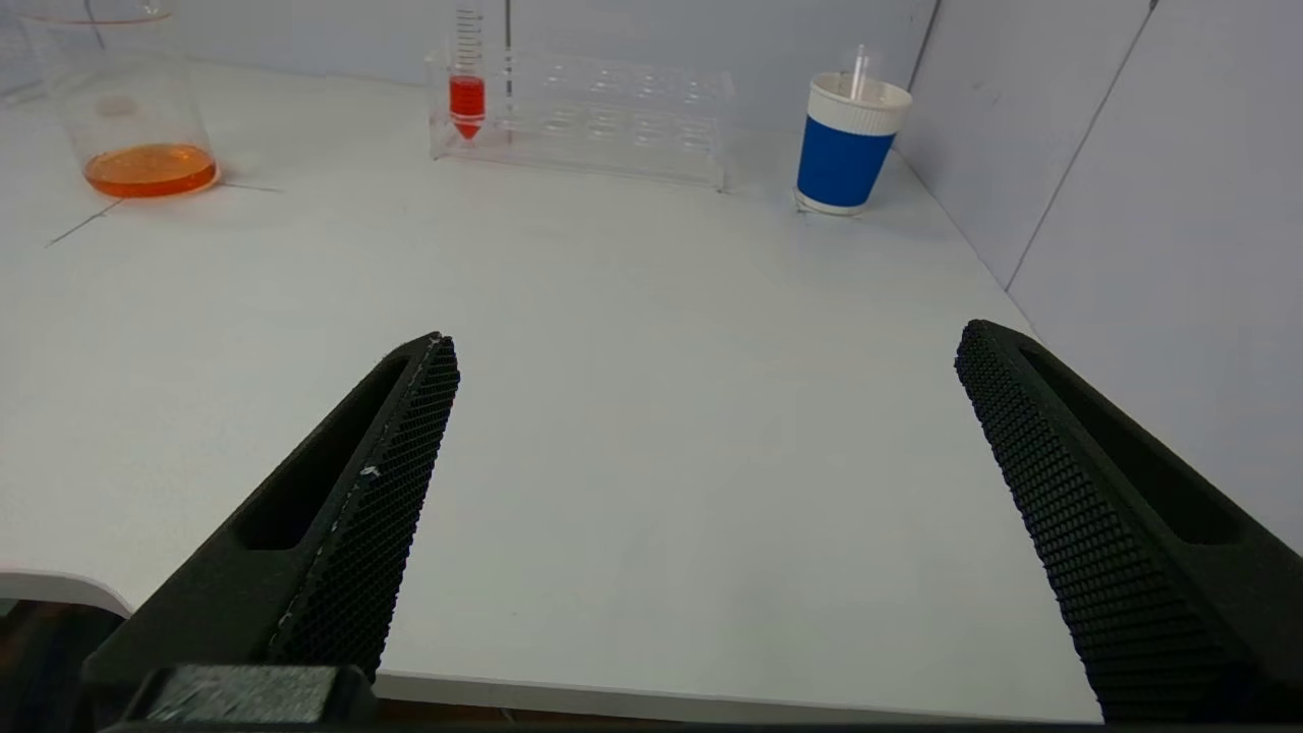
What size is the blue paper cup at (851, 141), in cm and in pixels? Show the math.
Physical span ≈ 8.6 cm
Endpoints: (837, 214), (860, 99)
Span in pixels = √((860 − 837)² + (214 − 99)²) = 117 px
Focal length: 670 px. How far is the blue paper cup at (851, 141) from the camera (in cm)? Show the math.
Depth = focal length × physical span / span in pixels = 670 × 8.6 / 117 = 49.2 cm
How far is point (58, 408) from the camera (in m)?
0.275
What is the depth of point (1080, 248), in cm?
38.8
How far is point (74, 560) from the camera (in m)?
0.223
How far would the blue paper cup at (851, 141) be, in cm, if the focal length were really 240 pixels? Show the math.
Depth = focal length × physical span / span in pixels = 240 × 8.6 / 117 = 17.6 cm
